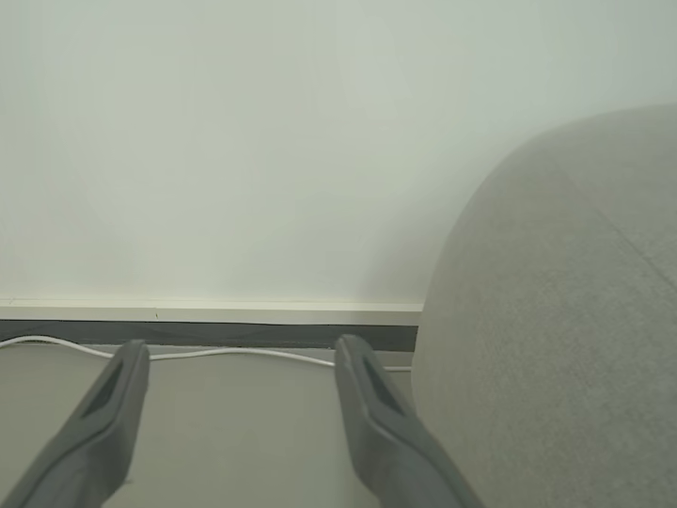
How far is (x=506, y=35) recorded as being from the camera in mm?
451

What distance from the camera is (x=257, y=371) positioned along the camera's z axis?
605mm

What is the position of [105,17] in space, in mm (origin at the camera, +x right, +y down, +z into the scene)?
(-211, -217, 410)

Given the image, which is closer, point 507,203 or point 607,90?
point 507,203

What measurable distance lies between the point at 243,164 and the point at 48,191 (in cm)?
23.6

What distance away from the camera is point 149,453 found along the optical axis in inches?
18.99

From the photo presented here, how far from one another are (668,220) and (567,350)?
67 millimetres

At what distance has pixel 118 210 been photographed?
0.519 m

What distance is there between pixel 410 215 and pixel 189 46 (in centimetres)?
28.6

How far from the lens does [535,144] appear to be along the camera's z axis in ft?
1.136

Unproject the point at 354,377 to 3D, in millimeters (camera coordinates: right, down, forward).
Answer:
(3, 26, 97)

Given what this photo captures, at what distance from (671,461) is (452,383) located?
0.172 meters

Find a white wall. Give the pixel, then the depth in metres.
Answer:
[198,105], 0.461 metres

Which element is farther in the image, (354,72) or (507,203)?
(354,72)

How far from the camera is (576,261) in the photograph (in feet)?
0.780

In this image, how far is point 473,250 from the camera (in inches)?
12.98

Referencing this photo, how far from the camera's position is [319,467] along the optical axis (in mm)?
493

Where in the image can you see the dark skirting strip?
(57,331)

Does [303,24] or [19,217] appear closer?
[303,24]
